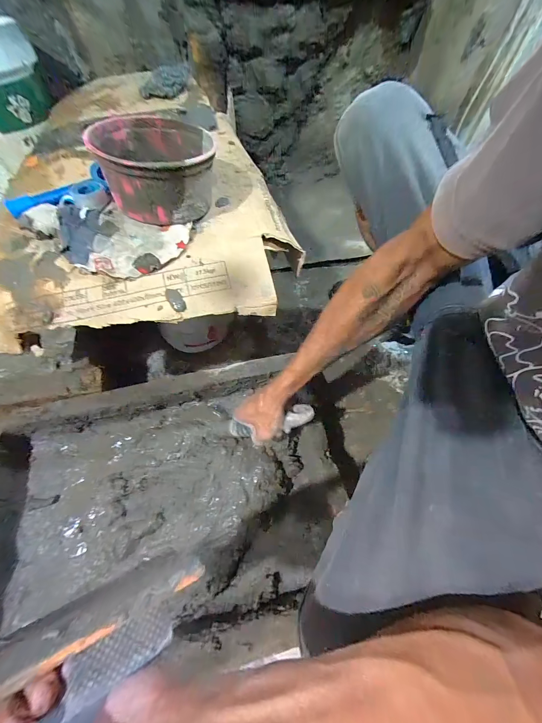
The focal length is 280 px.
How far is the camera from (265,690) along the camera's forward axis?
150 millimetres

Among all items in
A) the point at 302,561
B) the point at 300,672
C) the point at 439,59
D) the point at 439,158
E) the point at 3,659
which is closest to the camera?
the point at 3,659

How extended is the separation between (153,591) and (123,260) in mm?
370

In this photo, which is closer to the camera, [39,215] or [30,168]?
[39,215]

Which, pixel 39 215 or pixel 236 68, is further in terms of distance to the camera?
pixel 236 68

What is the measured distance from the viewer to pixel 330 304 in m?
0.354

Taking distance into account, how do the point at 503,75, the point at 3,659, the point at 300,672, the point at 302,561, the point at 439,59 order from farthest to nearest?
the point at 439,59 > the point at 503,75 > the point at 302,561 > the point at 300,672 > the point at 3,659

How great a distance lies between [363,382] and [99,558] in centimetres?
63.7

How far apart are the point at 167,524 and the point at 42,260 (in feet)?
1.481

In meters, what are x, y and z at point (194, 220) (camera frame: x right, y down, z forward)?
(-0.114, -0.210, 0.408)

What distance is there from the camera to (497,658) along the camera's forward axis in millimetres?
162

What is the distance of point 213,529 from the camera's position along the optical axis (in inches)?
18.08

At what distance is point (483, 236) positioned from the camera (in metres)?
0.215

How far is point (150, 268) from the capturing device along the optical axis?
0.370 m

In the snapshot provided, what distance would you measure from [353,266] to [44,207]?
0.739 metres

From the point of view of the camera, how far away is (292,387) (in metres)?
0.410

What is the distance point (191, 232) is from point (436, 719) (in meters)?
0.494

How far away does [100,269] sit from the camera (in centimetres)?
36.1

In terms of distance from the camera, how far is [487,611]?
0.193m

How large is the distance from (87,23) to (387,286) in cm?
97.2

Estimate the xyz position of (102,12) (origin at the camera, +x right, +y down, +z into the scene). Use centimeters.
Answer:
(-38.6, -79.9, 63.0)

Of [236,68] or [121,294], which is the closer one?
[121,294]

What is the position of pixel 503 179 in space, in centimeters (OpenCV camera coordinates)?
(15.8, -12.4, 18.7)
